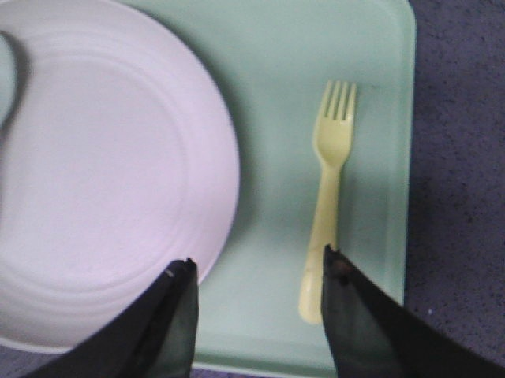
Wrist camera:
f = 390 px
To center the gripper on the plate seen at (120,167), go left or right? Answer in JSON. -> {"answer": "left"}
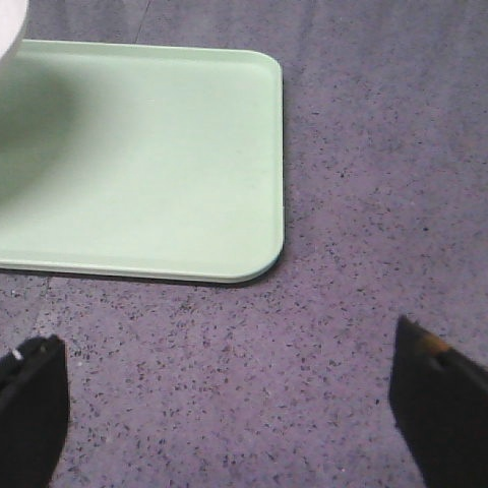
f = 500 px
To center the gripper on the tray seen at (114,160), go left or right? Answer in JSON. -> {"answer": "left"}
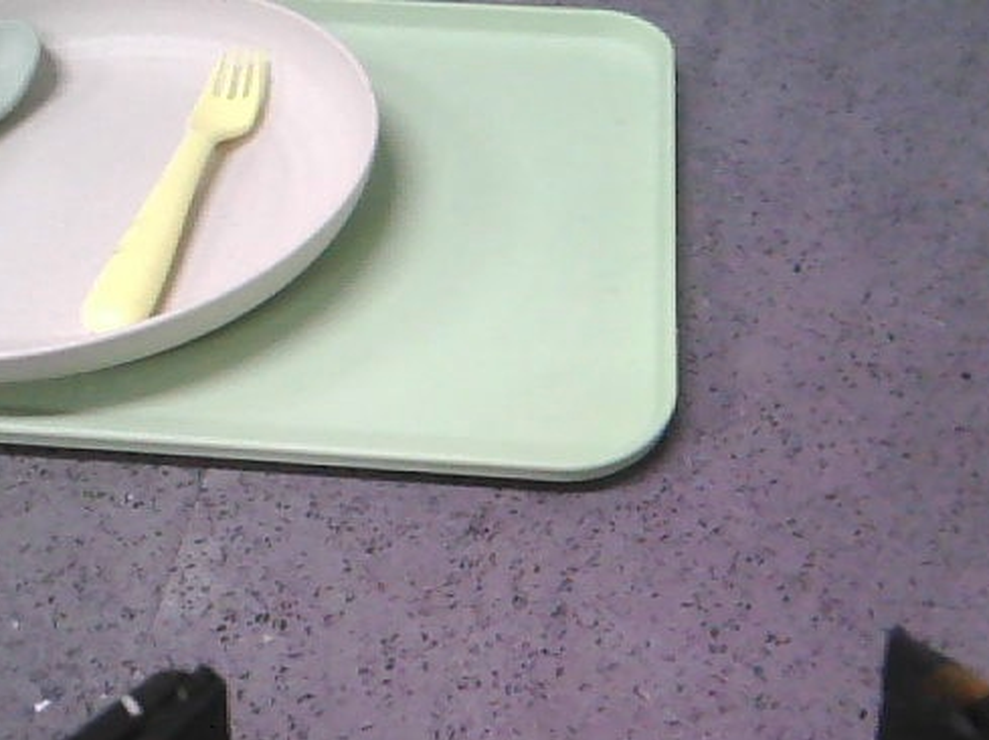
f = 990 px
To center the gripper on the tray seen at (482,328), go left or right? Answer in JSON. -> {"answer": "left"}
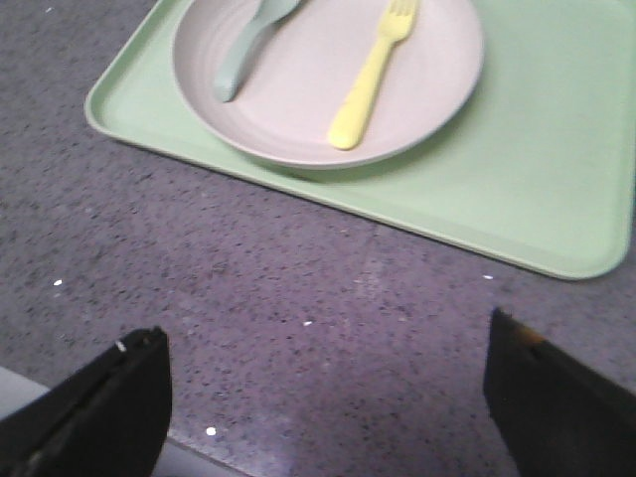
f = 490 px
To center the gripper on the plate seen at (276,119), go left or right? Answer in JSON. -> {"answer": "left"}
